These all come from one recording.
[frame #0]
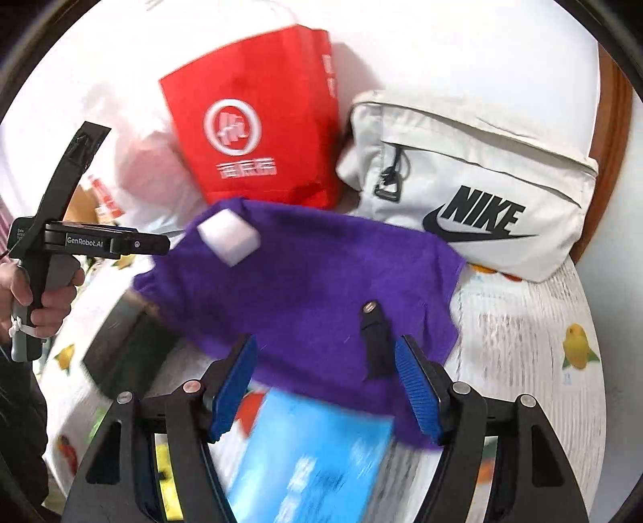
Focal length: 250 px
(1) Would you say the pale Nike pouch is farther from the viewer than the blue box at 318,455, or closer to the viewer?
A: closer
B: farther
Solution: B
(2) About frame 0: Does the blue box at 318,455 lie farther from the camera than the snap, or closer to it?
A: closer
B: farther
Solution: A
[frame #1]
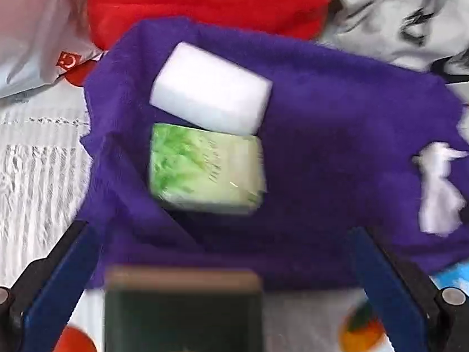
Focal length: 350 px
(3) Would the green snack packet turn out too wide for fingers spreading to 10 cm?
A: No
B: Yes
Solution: A
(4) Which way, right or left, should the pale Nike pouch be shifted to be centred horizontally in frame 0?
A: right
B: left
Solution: B
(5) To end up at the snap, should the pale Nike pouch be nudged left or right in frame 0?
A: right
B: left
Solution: B
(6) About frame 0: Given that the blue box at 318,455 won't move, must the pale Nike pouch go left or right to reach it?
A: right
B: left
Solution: B
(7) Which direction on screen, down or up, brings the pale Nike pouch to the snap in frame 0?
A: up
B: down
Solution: B
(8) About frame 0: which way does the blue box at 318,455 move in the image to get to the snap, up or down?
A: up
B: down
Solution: A
